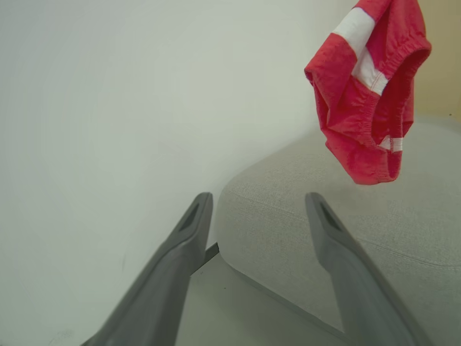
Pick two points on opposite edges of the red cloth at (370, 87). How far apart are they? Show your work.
Actual size ≈ 14.1 cm
Edge pixels: (305, 71), (412, 98)
Size in pixels = sqrt((412 - 305)^2 + (98 - 71)^2) = 110 px
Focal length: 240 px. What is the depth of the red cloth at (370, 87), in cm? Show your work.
Distance from the camera = focal length * actual size / size in pixels = 240 * 14.1 / 110 = 30.8 cm
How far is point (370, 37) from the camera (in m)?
0.283
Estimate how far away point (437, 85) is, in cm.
157.9
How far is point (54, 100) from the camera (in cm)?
38.5
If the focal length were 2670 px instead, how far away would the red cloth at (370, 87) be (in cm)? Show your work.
Distance from the camera = focal length * actual size / size in pixels = 2670 * 14.1 / 110 = 342.2 cm
